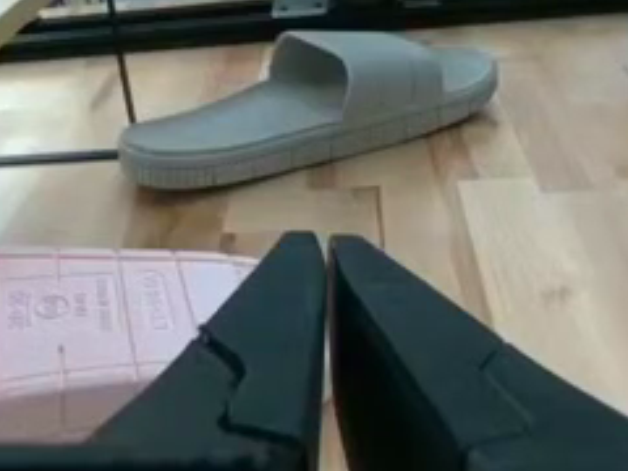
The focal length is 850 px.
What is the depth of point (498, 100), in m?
0.574
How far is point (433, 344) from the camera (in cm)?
7.4
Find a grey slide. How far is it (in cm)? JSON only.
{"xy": [362, 90], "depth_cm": 51.9}
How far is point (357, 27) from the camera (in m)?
0.753
